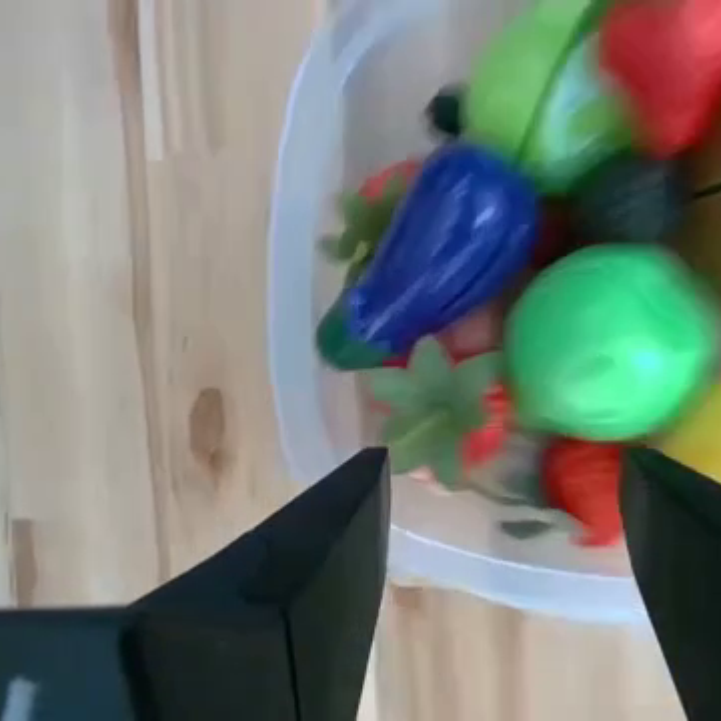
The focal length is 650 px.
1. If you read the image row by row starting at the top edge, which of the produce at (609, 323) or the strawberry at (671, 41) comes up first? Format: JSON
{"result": "the strawberry"}
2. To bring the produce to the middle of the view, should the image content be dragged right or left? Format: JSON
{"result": "left"}
